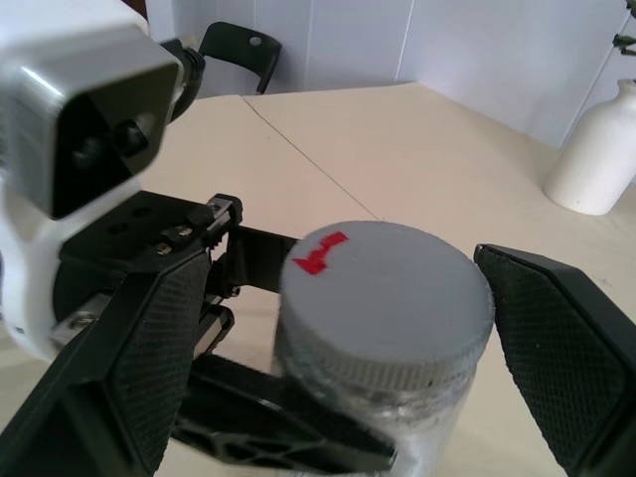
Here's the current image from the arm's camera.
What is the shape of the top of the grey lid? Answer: The top of the grey lid is round.
Depth of point column 179, row 342 from the viewer (cm)? Roughly is fine. Answer: Along the camera's viewing axis, point column 179, row 342 is 8 cm out.
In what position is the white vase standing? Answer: Upright
What is the distance between the camera and the grey lid @ column 387, row 303 (cm)? Roughly is fine. Answer: The depth of the grey lid @ column 387, row 303 is 8 cm.
What's the distance to point column 330, row 297 from the camera position (cm)? Roughly is fine. Answer: The camera's distance to point column 330, row 297 comes out to 8 cm.
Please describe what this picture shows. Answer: The picture shows a clear container with a grey lid bearing a red mark, positioned between black gripper fingers near a beige table, with another robotic gripper at the left and a white vase and a dark chair in the background.
